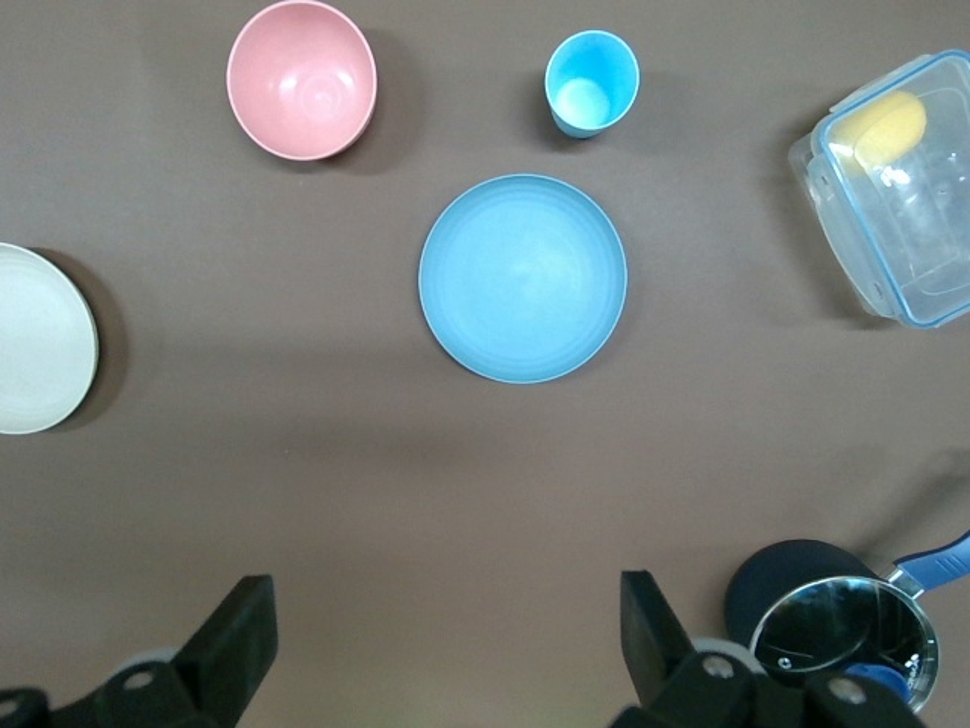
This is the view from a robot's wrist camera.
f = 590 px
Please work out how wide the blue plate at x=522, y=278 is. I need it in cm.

20.7 cm or so.

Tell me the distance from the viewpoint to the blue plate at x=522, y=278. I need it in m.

I'd say 0.585 m.

